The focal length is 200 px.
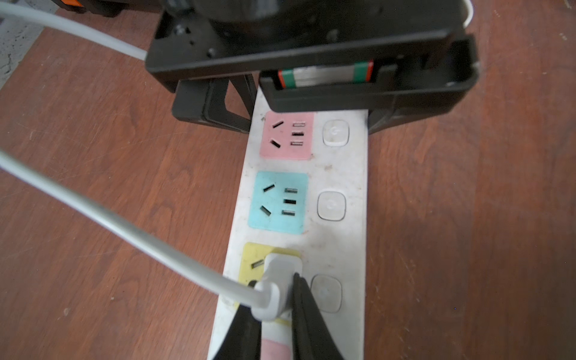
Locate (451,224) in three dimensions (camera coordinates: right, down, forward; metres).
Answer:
(0.103, 0.026, 0.122)

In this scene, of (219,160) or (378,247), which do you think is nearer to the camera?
(378,247)

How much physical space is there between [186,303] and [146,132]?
15.6 cm

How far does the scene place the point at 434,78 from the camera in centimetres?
7.1

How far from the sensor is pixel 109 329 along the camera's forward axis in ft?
0.50

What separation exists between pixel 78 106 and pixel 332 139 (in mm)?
306

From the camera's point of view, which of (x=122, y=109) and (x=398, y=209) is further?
(x=122, y=109)

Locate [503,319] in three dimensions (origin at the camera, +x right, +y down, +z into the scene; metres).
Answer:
(0.116, 0.069, 0.105)

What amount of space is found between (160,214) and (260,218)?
0.342ft

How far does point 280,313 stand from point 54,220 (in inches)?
9.96

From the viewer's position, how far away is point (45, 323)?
0.17m

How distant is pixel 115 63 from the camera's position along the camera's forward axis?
252mm

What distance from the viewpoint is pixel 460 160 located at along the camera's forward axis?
0.13 meters

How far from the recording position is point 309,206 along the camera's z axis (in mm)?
114

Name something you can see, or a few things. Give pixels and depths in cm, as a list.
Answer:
- white plug [281,281]: 8.0 cm

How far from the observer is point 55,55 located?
292 mm

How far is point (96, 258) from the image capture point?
17.3cm

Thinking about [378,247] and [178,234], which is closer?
[378,247]
